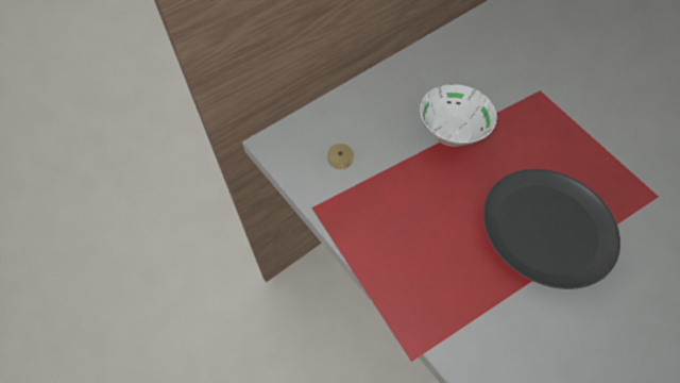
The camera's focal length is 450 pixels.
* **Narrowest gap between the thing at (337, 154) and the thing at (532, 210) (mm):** 192 millimetres
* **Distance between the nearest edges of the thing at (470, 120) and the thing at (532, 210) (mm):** 61 millimetres
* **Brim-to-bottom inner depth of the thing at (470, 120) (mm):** 40 millimetres
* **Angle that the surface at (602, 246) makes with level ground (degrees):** 21 deg
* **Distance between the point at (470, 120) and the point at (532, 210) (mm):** 166 millimetres
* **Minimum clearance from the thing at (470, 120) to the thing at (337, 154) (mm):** 108 millimetres
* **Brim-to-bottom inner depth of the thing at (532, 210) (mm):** 10 millimetres
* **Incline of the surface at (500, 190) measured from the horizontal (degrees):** 26 deg
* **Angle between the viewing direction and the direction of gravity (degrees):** 31 deg
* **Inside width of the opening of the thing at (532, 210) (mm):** 171 millimetres
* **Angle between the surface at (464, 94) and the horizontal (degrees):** 63 deg
